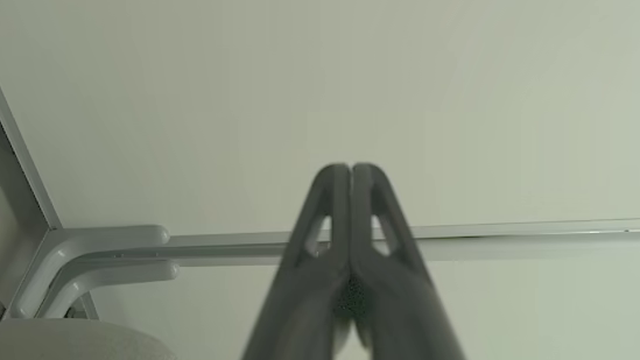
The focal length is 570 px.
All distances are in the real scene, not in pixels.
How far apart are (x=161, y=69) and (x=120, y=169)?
0.183 m

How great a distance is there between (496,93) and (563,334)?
51.6cm

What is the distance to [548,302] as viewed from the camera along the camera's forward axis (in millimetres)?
961

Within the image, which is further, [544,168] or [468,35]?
[544,168]

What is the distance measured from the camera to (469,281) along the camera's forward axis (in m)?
0.942

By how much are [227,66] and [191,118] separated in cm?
9.7

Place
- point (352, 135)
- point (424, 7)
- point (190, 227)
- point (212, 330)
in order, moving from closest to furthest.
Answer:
point (424, 7)
point (352, 135)
point (190, 227)
point (212, 330)

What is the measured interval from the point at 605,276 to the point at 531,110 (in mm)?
357

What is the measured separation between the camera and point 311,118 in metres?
0.775

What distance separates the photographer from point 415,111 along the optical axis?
0.760 m

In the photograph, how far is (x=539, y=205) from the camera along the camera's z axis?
85.1 cm

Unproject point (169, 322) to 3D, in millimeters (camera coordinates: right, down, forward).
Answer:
(-261, 249, 1048)

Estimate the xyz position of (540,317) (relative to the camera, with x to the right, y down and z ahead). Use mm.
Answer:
(385, 239, 983)

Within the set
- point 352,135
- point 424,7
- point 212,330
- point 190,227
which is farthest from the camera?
point 212,330

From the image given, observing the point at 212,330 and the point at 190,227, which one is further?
the point at 212,330

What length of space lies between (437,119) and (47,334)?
0.536 meters

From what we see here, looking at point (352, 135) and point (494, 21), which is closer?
point (494, 21)

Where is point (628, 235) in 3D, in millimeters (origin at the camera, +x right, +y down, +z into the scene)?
(487, 89, 868)

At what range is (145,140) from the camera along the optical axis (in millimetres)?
810

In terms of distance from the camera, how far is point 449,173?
820 mm

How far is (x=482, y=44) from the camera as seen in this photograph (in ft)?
2.282

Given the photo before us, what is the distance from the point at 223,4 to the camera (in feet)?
2.234

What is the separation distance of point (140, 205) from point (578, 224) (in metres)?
0.673
